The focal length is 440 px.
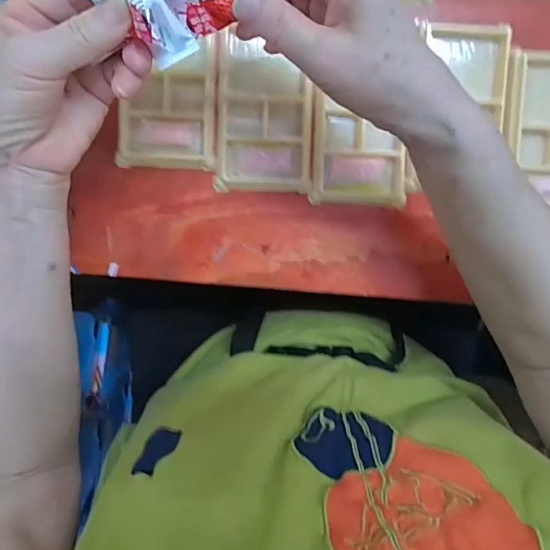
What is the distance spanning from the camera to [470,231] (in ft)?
0.868

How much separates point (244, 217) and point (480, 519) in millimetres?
246

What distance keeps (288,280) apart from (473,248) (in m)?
0.154

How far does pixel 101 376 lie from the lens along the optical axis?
2.159 ft

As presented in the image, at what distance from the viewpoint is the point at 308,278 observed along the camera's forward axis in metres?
0.379

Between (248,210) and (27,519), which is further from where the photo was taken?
(248,210)

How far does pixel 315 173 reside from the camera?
35.3 cm

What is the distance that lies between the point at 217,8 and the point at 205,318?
1.128ft

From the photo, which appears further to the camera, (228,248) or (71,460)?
(228,248)

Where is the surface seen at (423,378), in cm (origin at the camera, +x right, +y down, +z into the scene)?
(12.4, 8.2, 38.6)

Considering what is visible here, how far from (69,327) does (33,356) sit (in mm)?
29

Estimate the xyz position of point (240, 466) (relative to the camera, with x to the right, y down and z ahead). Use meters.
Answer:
(-0.020, 0.105, 0.265)

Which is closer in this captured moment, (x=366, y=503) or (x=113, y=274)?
(x=366, y=503)

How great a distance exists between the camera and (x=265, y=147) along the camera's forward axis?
0.348m

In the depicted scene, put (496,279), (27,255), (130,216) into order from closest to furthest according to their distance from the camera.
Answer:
(27,255), (496,279), (130,216)

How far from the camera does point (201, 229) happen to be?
0.364 metres

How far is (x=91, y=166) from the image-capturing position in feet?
1.140

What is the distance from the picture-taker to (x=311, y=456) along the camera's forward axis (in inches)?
10.69

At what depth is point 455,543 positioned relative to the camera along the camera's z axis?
8.72 inches

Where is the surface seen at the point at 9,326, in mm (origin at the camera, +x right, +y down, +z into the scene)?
(-158, 28, 262)

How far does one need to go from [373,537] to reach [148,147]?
0.978 feet

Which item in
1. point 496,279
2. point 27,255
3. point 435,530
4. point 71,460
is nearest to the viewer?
point 435,530
